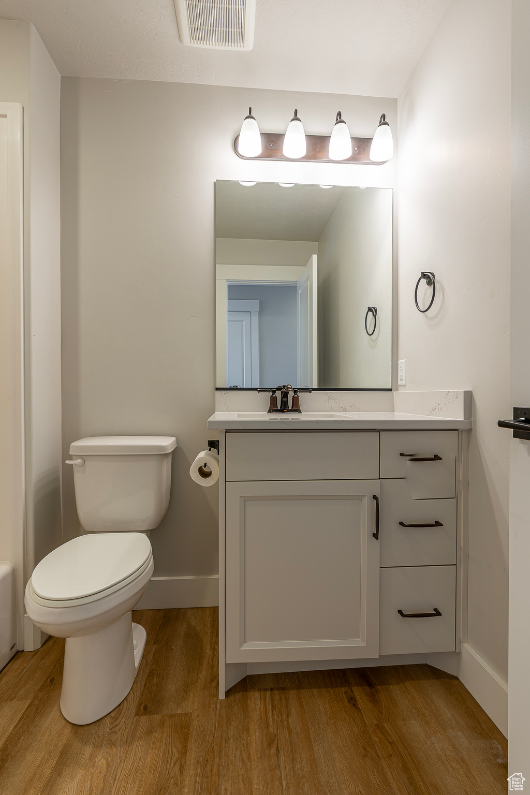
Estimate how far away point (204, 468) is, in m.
1.445
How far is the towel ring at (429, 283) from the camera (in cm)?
159.2
